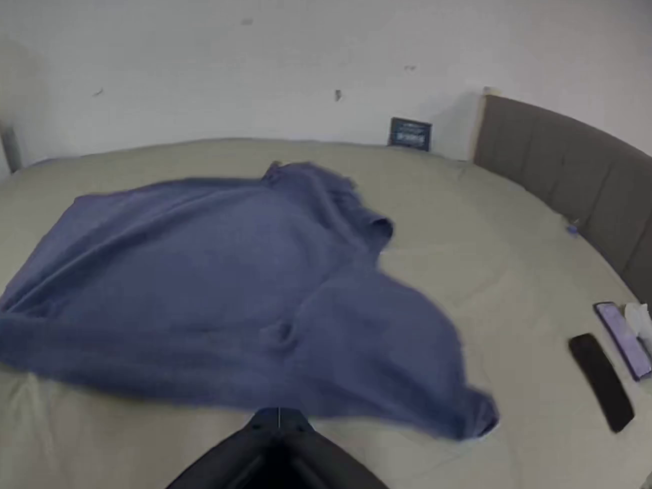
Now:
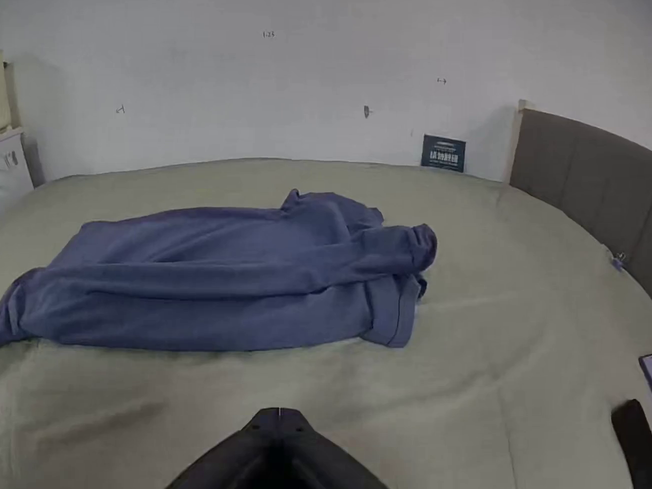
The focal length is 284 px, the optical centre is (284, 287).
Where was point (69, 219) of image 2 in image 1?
[55, 197]
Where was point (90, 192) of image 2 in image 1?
[71, 174]
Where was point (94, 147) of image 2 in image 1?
[71, 131]
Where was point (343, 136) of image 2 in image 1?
[315, 118]
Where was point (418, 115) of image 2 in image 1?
[387, 99]
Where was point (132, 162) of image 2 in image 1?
[109, 145]
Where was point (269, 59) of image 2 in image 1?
[246, 44]
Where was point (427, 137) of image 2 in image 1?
[394, 120]
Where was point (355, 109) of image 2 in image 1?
[327, 93]
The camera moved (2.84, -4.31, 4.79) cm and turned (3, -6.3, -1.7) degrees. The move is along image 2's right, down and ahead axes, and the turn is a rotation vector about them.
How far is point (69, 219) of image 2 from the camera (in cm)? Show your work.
Match in image 1: (55, 197)
Lens distortion: too large to triangulate
Depth ~ 57.3 cm
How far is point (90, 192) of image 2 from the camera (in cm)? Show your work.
Match in image 1: (71, 174)
Lens distortion: too large to triangulate
Depth ~ 75.7 cm
